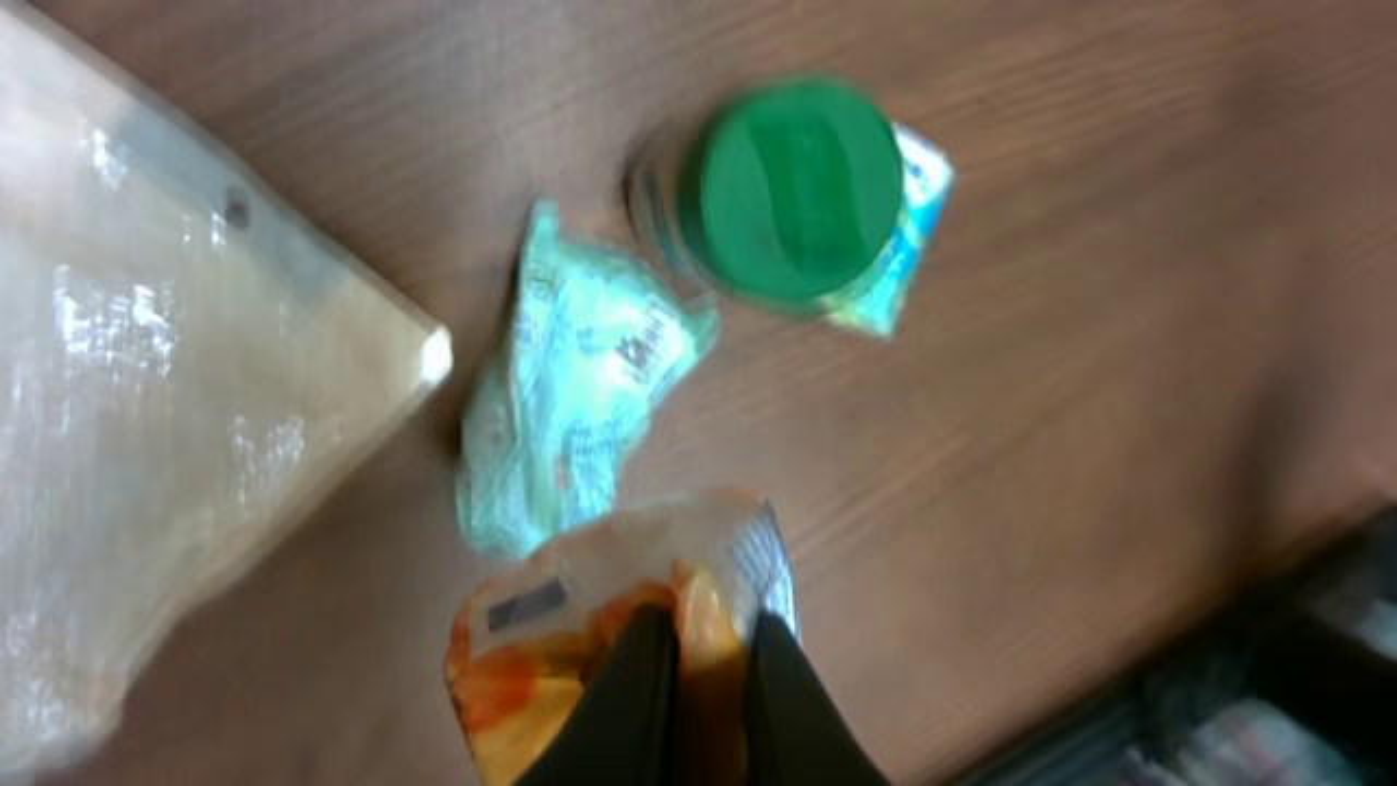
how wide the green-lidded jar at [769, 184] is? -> 0.063 metres
